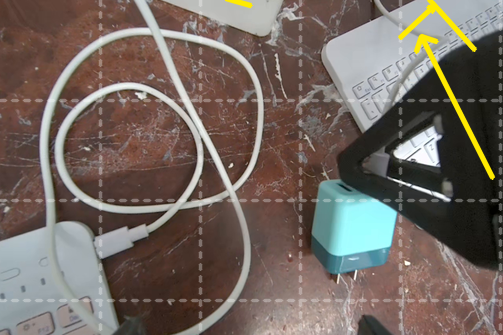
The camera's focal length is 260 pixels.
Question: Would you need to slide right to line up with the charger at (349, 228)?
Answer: Yes

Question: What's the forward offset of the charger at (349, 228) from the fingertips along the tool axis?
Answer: 2.1 in

